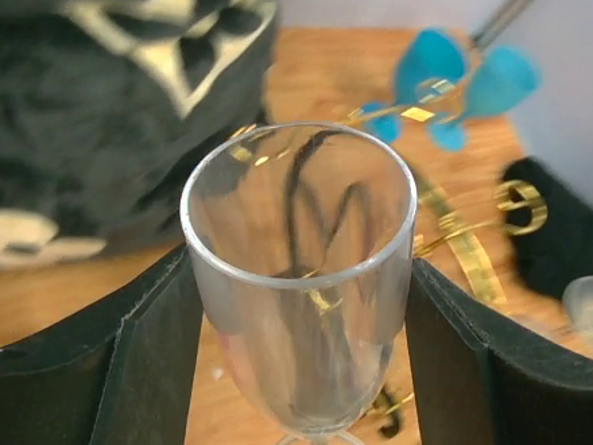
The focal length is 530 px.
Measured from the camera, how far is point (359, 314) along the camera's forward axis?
0.116 m

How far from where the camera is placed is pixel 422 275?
124 millimetres

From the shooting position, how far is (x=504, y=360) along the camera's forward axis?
0.075 m

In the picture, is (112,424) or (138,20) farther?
(138,20)

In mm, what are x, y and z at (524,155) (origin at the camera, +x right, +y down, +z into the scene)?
(401, -117, 907)

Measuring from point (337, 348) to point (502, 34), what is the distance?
1010mm

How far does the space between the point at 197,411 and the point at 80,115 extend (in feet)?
1.122

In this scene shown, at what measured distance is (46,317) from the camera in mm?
534

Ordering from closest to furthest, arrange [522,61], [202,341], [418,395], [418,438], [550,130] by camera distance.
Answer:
[418,395] → [202,341] → [418,438] → [522,61] → [550,130]

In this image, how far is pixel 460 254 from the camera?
0.763m

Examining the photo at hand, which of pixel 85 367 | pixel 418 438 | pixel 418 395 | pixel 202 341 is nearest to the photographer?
pixel 85 367

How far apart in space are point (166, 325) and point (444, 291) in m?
0.057

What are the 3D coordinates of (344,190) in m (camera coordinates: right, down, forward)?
(0.014, -0.009, 0.149)

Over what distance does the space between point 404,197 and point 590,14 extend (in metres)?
0.897

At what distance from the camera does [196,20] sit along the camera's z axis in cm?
32.1

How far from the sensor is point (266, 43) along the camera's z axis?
1.359 feet

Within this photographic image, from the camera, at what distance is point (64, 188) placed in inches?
15.29

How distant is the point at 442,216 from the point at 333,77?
270 mm

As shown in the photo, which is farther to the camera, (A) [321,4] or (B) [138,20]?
(A) [321,4]

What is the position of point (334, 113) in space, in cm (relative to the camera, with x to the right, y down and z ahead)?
(5.8, -16.2, 78.0)

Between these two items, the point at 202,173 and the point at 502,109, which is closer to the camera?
the point at 202,173

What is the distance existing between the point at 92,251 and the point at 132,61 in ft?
0.716

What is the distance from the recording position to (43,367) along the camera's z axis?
2.62 inches
